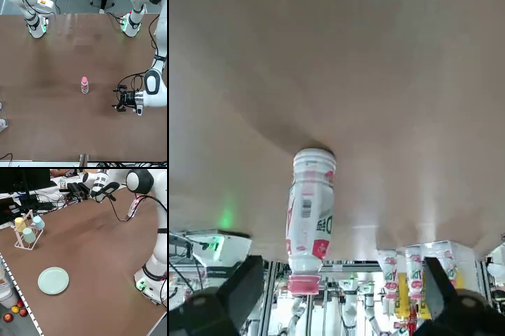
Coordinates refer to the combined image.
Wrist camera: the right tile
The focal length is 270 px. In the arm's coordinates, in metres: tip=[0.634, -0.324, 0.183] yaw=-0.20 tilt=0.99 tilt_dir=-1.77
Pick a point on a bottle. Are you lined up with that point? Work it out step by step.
Bottle: pixel (309, 218)
Going straight down, the gripper lands at: (349, 38)
Gap right in the image ≈ -0.062 m
Gap up in the image ≈ -0.189 m
Image right, in the arm's axes = (cos(yaw), sin(yaw)) = (cos(-0.20), sin(-0.20)) = (0.980, -0.199)
Image up, in the arm's axes = (-sin(yaw), cos(yaw)) = (0.199, 0.980)
Move = gap right × image right + gap up × image up = -0.062 × (0.980, -0.199) + (-0.189) × (0.199, 0.980) = (-0.098, -0.173) m
Target = tip + move = (0.634, -0.324) + (-0.098, -0.173) = (0.536, -0.497) m
Length of the move = √((-0.098)² + (-0.173)²) = 0.199 m
Lined up (within 0.02 m)? 0.199 ≥ 0.02, so no
